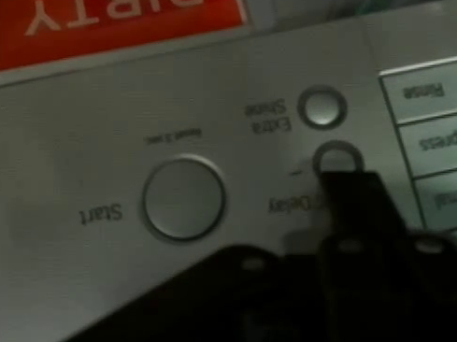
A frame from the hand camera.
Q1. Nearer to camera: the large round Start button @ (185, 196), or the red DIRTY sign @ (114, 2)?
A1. The large round Start button sits closer.

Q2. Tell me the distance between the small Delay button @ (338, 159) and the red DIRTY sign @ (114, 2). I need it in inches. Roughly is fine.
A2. It's about 3 in.

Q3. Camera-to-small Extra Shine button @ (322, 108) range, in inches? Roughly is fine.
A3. 7 in or so.

